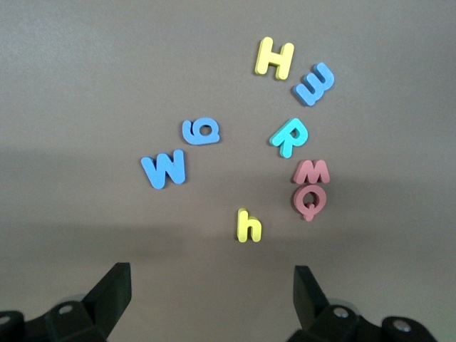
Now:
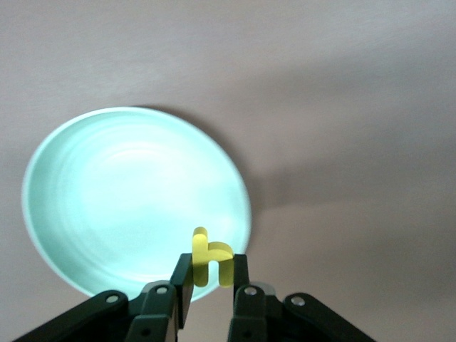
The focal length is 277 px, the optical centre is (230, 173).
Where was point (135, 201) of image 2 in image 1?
out of view
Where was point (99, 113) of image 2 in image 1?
out of view
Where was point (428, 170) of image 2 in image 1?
[99, 41]
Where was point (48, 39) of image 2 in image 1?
out of view
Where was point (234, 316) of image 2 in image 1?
on the gripper
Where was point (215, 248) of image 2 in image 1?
moved
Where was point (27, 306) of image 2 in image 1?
out of view
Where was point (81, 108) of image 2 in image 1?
out of view
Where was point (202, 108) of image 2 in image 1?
out of view
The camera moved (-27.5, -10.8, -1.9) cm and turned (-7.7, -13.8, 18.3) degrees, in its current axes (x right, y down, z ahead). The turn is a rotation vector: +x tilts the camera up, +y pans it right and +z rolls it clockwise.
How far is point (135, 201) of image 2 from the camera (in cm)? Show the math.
In image 1: out of view, so can't triangulate
Depth by eye: about 26.4 cm
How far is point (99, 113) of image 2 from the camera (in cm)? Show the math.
In image 1: out of view, so can't triangulate
Depth by eye: about 21.6 cm
